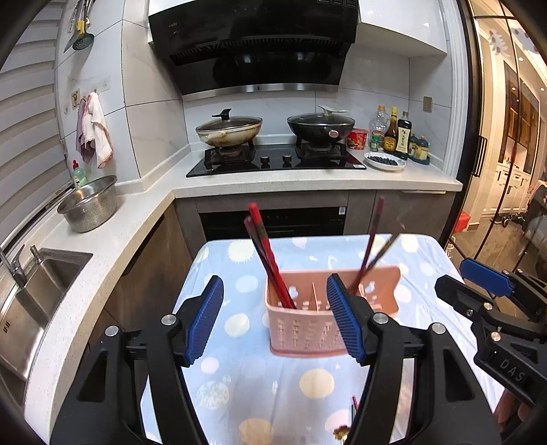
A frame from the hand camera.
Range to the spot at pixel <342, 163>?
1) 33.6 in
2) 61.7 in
1
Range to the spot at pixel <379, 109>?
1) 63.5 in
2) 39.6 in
2
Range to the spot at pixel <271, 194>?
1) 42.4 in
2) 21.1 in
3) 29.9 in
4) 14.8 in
3
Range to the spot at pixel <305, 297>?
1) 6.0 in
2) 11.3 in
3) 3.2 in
2
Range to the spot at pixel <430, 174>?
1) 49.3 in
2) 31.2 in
2
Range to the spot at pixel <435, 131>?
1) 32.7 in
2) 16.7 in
1
